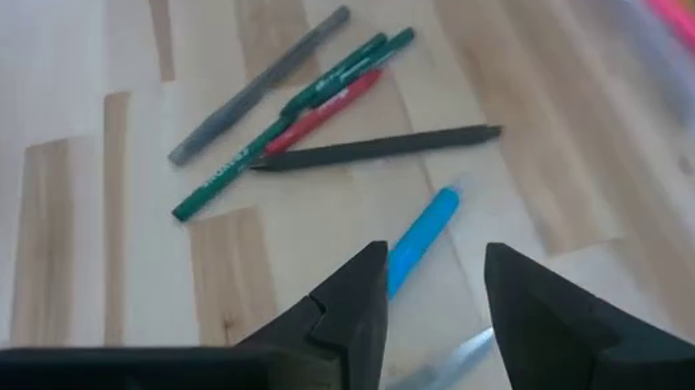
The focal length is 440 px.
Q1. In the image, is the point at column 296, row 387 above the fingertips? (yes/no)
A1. No.

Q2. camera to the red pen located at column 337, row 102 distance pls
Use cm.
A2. 26.2

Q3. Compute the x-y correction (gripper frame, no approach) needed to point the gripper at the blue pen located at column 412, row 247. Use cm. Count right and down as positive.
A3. (-0.3, 5.0)

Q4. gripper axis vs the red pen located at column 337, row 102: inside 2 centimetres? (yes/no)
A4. No.

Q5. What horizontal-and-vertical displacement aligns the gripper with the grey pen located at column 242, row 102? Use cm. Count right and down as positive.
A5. (-10.5, -0.9)

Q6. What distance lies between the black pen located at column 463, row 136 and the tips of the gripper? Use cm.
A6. 15.1

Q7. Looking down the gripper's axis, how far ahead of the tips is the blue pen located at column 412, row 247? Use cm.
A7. 9.6

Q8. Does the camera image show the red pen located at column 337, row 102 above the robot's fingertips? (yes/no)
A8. Yes.

